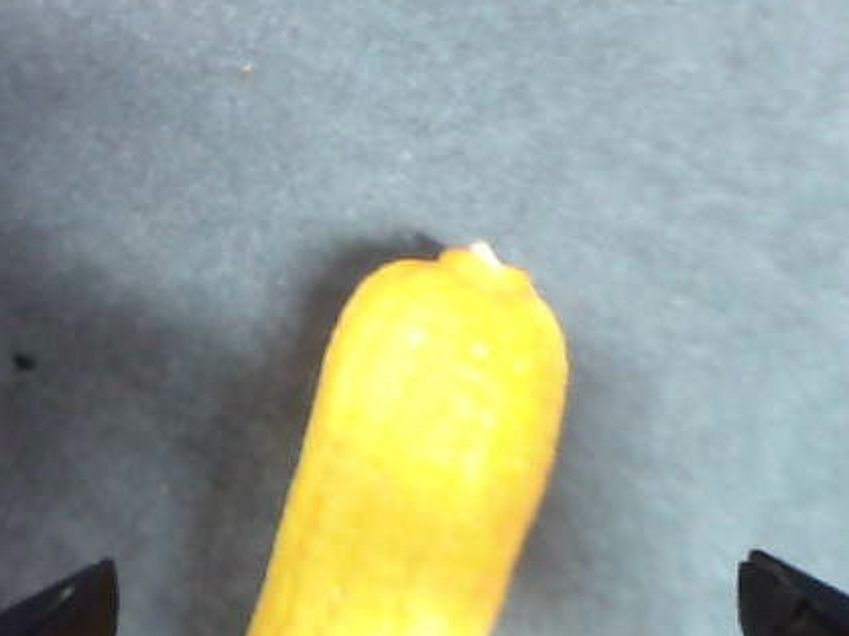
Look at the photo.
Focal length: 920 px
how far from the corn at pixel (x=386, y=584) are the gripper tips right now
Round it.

1 centimeter

